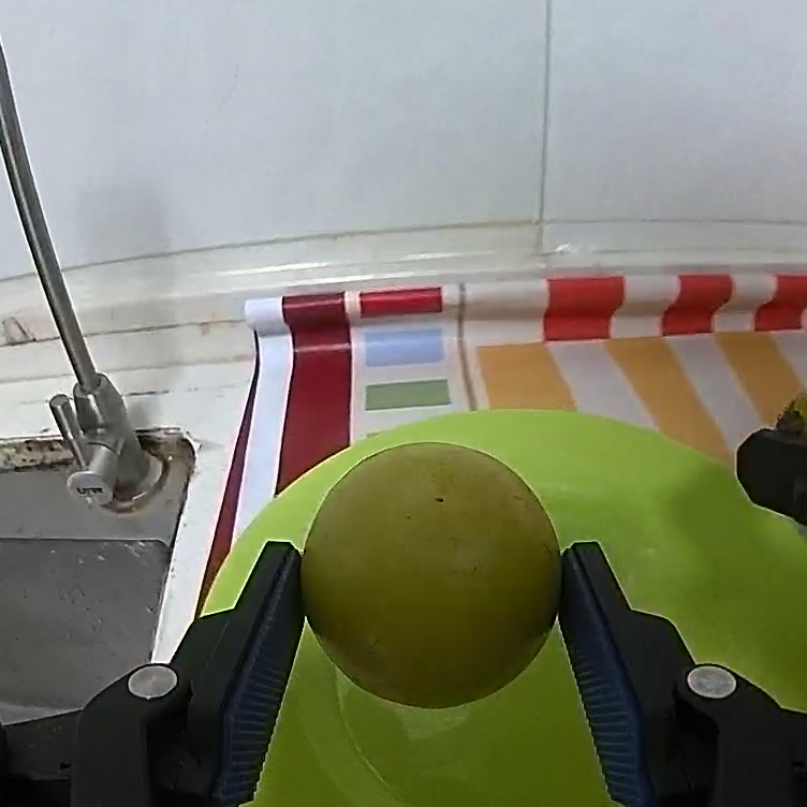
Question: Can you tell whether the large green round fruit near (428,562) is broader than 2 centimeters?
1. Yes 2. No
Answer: 1

